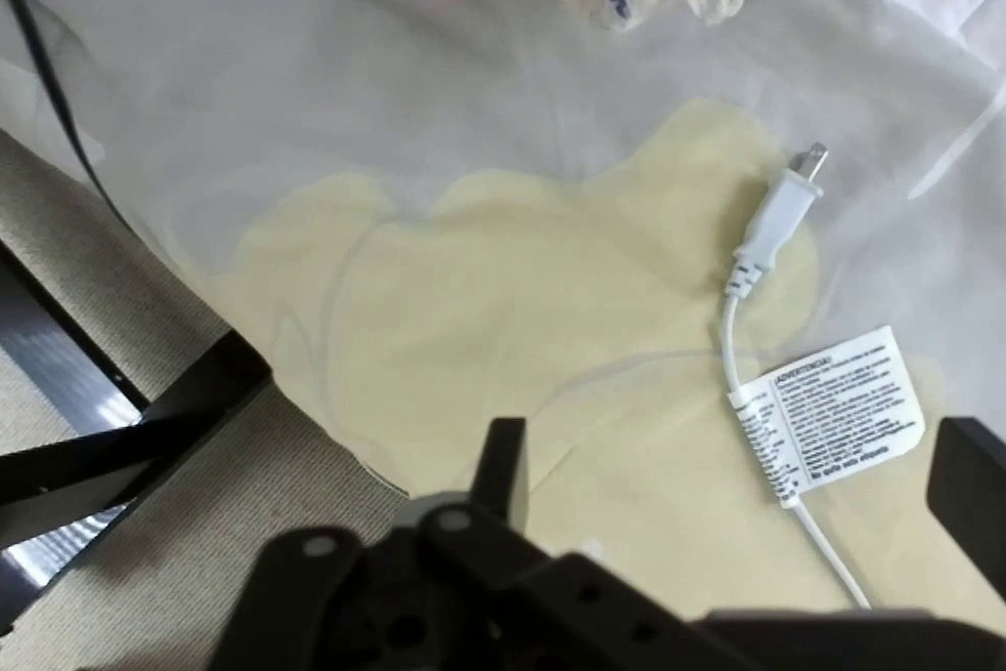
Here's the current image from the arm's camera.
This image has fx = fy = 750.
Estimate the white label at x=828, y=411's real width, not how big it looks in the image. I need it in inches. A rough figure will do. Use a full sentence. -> The real width of the white label at x=828, y=411 is roughly 3 in.
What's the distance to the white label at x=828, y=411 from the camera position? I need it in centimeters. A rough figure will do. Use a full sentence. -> From the viewpoint of this photo, the white label at x=828, y=411 is 31 cm away.
